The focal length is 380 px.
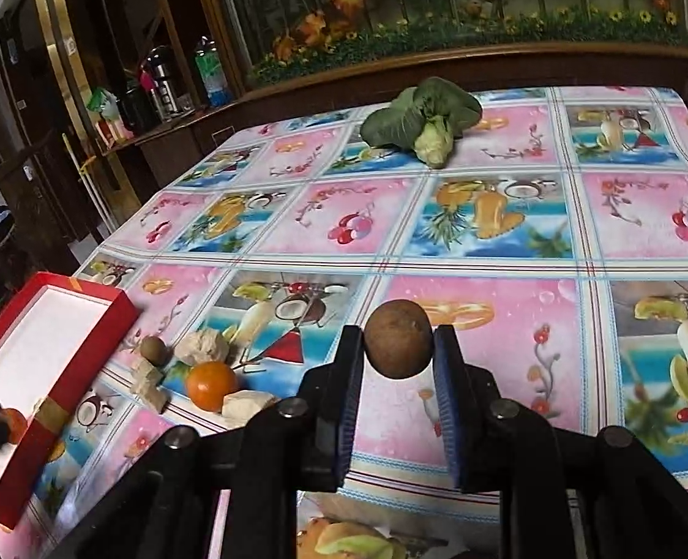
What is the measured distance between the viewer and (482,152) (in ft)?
1.201

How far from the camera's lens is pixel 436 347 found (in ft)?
0.358

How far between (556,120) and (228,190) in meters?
0.430

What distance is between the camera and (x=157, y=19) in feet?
4.883

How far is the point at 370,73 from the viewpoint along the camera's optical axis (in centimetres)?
111.7

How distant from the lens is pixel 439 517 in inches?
5.26

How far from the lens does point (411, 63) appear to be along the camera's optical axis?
3.405 ft

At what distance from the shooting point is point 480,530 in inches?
4.83

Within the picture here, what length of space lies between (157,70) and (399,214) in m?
1.856

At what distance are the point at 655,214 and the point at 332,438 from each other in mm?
292

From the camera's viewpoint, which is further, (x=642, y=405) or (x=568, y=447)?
(x=642, y=405)

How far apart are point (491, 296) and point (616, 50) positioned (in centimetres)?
110.2

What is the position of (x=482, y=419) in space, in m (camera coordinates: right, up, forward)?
(0.029, -0.031, 0.074)

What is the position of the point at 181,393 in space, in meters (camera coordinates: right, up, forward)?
(-0.112, -0.079, 0.232)

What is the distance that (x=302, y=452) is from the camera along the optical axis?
2.77 inches

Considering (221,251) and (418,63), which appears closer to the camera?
(221,251)

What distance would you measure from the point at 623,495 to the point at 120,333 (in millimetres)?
358

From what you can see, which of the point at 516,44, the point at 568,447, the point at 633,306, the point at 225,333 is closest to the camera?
the point at 568,447

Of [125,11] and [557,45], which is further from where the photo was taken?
[125,11]

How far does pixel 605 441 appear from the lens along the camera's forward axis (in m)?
0.058

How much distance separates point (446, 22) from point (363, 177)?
0.995 m

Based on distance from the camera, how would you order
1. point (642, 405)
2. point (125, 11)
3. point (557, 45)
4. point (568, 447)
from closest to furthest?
point (568, 447), point (642, 405), point (557, 45), point (125, 11)

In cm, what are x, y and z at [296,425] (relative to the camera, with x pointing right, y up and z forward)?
(-1.0, -3.0, 7.3)
